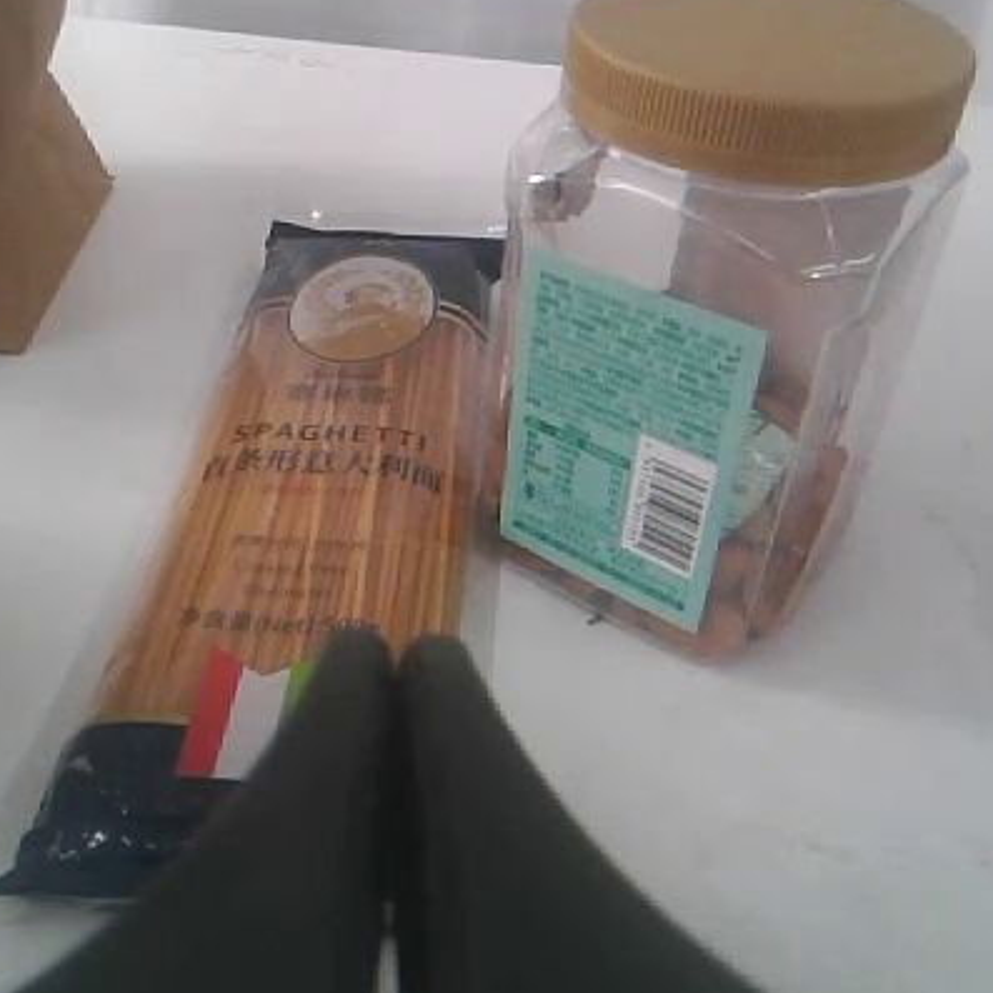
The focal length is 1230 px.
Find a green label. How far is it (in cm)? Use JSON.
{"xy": [631, 376], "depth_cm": 30.9}
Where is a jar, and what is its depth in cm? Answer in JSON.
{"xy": [736, 186], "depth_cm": 27.1}
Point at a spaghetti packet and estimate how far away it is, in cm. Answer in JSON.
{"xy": [318, 524], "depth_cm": 34.5}
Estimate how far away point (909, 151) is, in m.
0.269
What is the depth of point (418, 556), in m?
0.343
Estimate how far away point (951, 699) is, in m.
0.338
